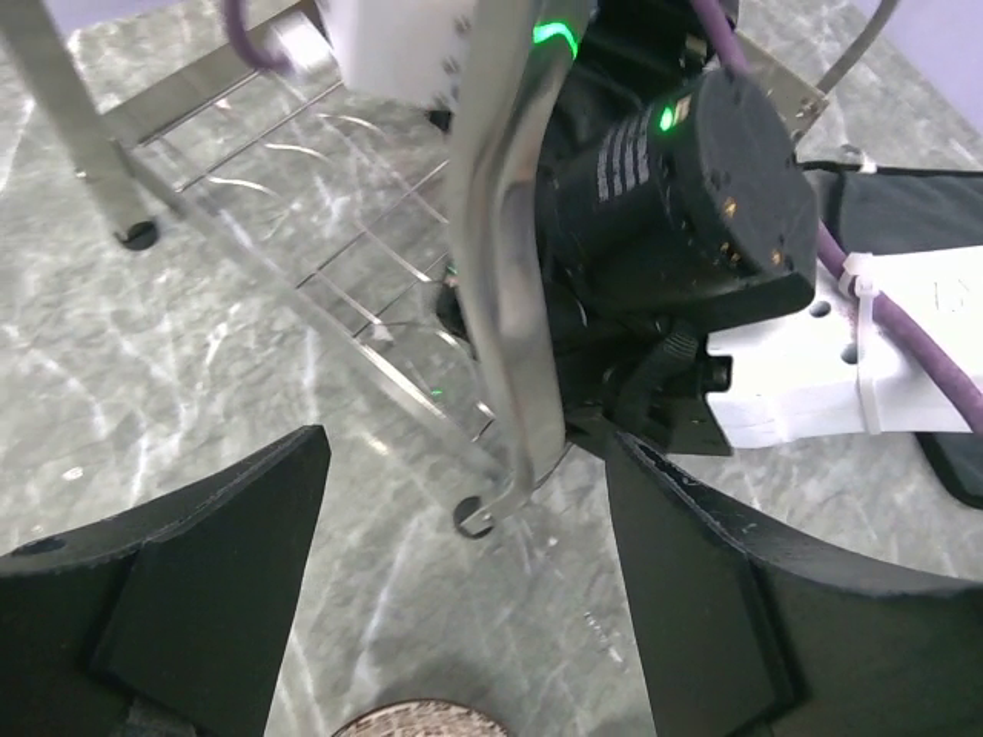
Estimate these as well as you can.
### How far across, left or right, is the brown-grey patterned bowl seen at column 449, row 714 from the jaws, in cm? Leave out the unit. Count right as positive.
-1.1

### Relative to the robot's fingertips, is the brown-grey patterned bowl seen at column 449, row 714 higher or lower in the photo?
lower

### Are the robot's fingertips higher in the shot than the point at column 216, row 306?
no

